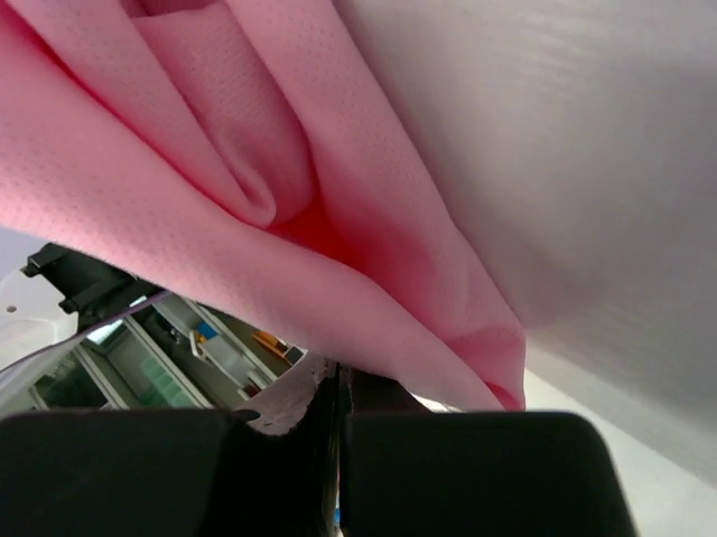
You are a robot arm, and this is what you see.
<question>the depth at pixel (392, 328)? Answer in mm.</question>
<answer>Roughly 92 mm.</answer>
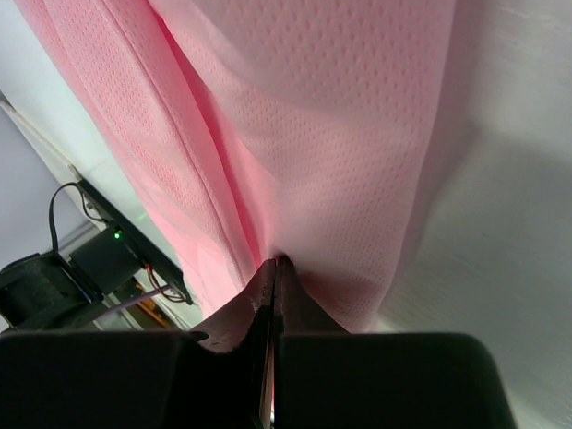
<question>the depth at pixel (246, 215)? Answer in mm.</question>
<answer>Roughly 155 mm.</answer>
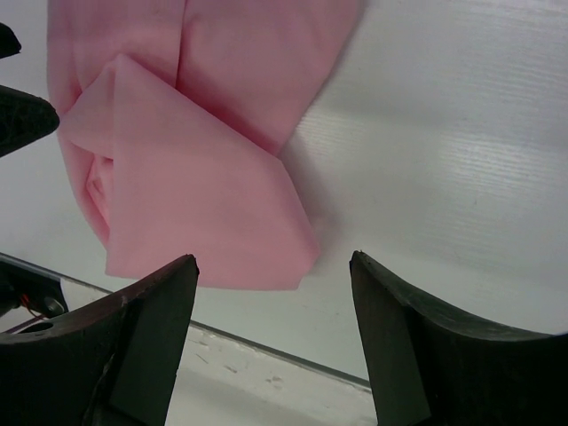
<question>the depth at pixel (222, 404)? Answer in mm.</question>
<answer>Roughly 458 mm.</answer>
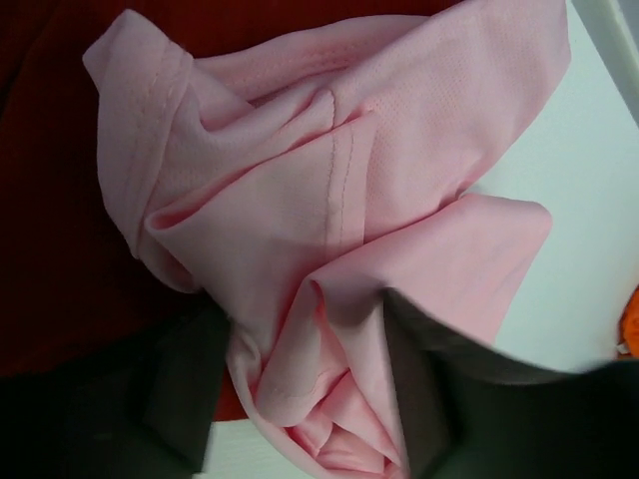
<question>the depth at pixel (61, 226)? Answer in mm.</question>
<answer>Roughly 105 mm.</answer>
